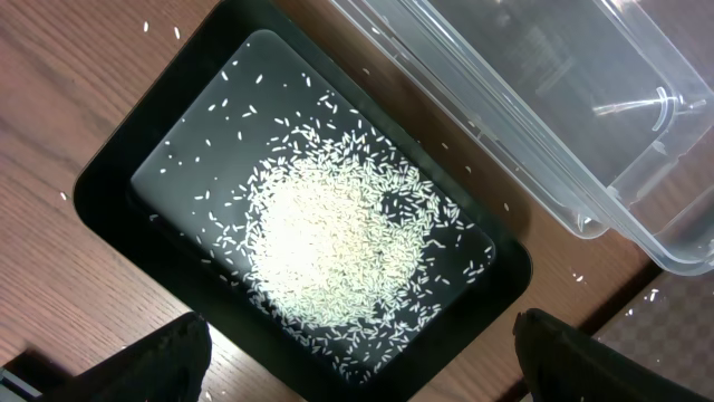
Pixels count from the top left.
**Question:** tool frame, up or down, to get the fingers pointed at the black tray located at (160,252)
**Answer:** Down.

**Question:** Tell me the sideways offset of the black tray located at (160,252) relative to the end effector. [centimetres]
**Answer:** 14.9 centimetres to the left.

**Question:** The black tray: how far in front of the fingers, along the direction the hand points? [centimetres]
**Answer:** ~15.4 centimetres.

